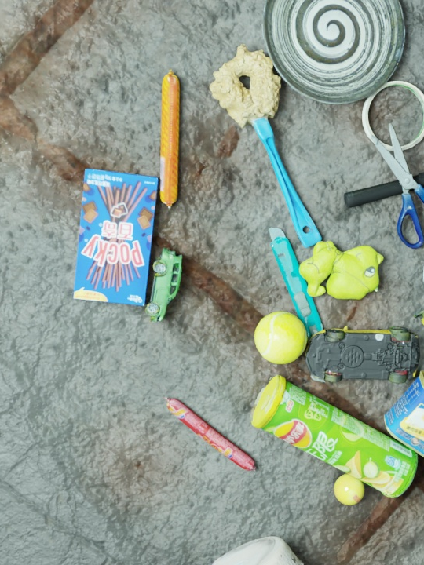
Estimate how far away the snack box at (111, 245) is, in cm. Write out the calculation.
Edges: (122, 172), (108, 302)
True size across the line of sight ≈ 15.7 cm
Size in pixels = √((122 - 108)² + (302 - 172)²) = 131 px
Focal length ≈ 720 px
Depth = focal length · true size / size in pixels = 720 · 15.7 / 131 = 86.3 cm
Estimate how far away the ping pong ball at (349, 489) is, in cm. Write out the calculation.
Edges: (349, 474), (349, 505)
True size across the line of sight ≈ 4.2 cm
Size in pixels = 505 - 474 = 31 px
Depth = focal length · true size / size in pixels = 720 · 4.2 / 31 = 97.5 cm
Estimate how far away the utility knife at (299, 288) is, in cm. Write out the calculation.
Edges: (273, 227), (315, 333)
True size across the line of sight ≈ 14.5 cm
Size in pixels = √((315 - 273)² + (333 - 227)²) = 114 px
Depth = focal length · true size / size in pixels = 720 · 14.5 / 114 = 91.6 cm
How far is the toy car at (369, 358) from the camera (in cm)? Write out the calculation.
Edges: (305, 354), (419, 354)
True size across the line of sight ≈ 14.6 cm
Size in pixels = 419 - 305 = 114 px
Depth = focal length · true size / size in pixels = 720 · 14.6 / 114 = 92.2 cm
